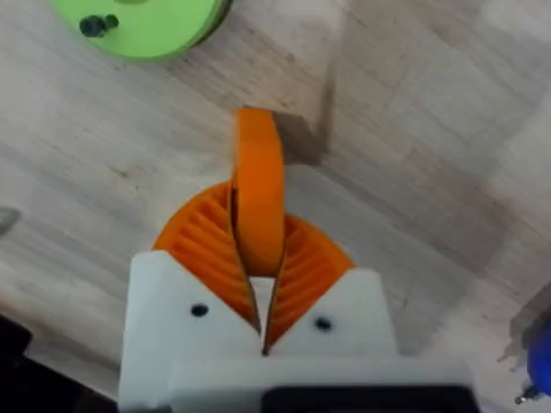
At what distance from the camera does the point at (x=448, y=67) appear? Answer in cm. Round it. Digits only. 21
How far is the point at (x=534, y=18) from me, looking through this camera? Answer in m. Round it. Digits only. 0.19
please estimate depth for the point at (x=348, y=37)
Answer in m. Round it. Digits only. 0.20
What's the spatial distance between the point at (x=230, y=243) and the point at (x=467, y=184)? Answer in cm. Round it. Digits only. 14
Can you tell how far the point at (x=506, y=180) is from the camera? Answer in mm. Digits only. 231
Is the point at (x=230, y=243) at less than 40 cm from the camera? yes
